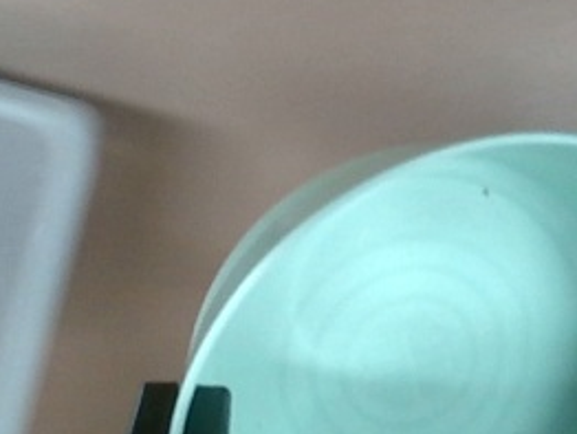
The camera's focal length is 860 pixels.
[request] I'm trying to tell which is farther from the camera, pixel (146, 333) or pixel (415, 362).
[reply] pixel (146, 333)
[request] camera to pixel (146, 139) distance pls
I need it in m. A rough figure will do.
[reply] 0.35
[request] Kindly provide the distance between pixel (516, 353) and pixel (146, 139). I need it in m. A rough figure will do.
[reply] 0.18
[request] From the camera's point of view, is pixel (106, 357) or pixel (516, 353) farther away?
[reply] pixel (106, 357)
